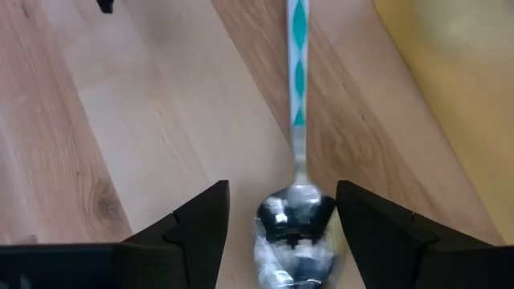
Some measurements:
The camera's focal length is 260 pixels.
(1) Self-check: in my camera frame, up or down to aim at the teal-striped handle at (x=297, y=69)? Tell me briefly.
Solution: Up from the camera's view.
(2) left/right distance from the fingertips to the spoon at (x=295, y=248)
Tell me briefly.
Solution: Around 4mm to the right.
(3) How much more must the gripper move forward for its fingers to be level with the teal-striped handle at (x=297, y=69)? Tell me briefly.
Solution: It's 37mm.
(4) My fingers vs the teal-striped handle at (x=297, y=69): how far apart, left to right? Tell me briefly.
Solution: 8mm to the right.
